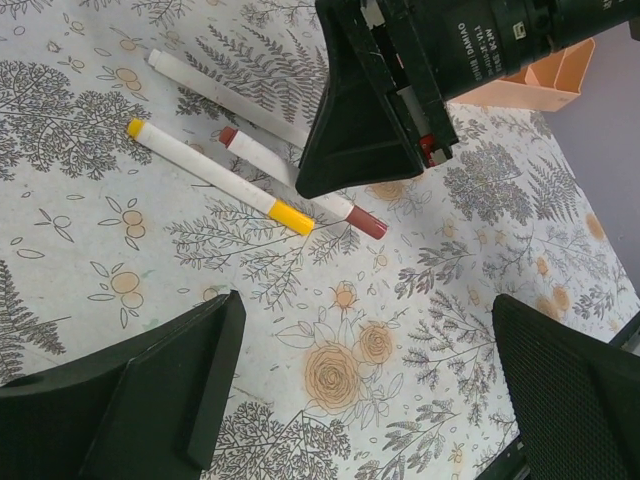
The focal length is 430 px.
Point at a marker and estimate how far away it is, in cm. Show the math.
Position in the image: (146, 134)
Edge pixels: (129, 124), (310, 231)
Span in pixels = √((310 − 129)² + (231 − 124)²) = 210 px
Physical span ≈ 12.2 cm
Distance = focal length × physical span ÷ span in pixels = 430 × 12.2 ÷ 210 = 25.0 cm
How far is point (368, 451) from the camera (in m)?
0.260
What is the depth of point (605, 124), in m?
0.631
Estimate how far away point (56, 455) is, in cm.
6.2
